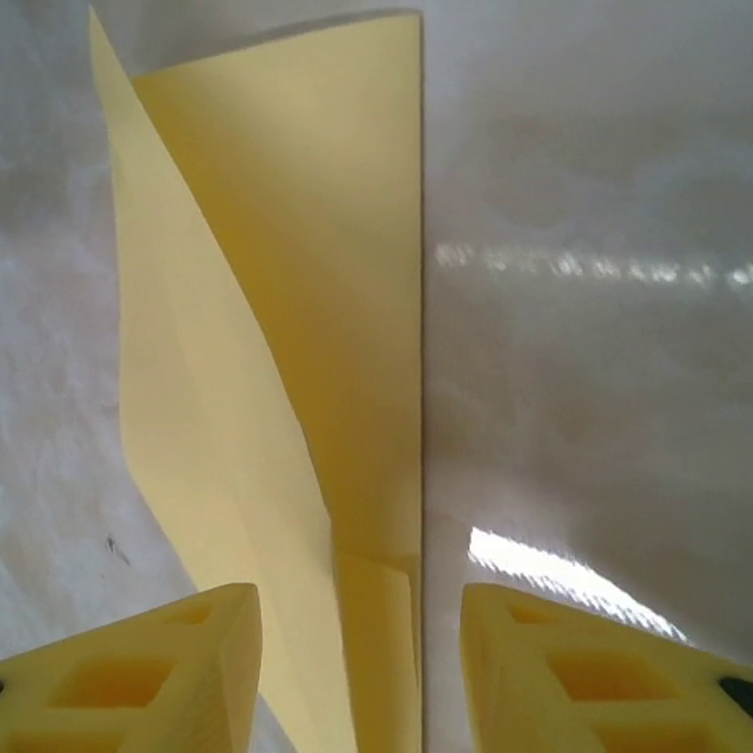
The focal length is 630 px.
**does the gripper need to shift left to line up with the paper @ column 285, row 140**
Yes.

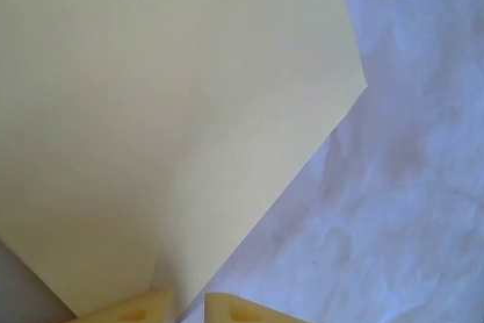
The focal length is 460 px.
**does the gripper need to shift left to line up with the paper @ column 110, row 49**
Yes.

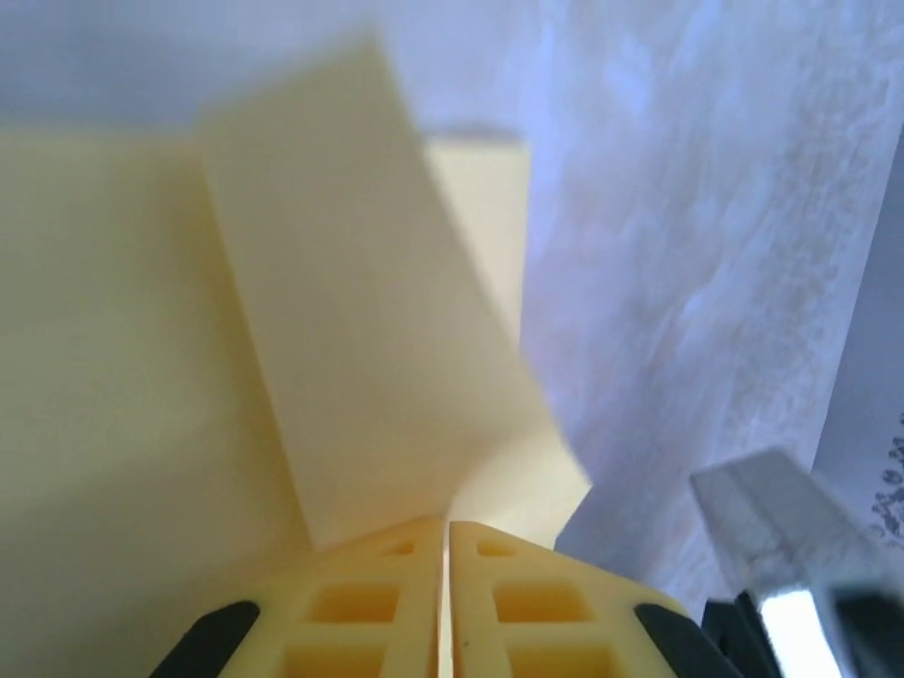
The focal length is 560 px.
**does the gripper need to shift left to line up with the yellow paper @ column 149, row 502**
Yes.

